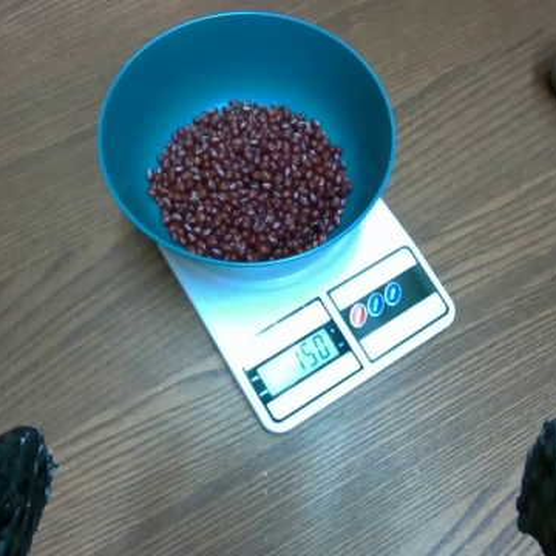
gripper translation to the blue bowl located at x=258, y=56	Left: 2 cm / up: 6 cm / forward: 29 cm
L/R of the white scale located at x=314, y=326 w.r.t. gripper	Right
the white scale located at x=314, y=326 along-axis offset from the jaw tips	21 cm
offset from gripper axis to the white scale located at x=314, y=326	Right: 1 cm / down: 10 cm
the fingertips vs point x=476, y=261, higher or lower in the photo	Lower
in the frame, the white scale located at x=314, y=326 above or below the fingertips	Above
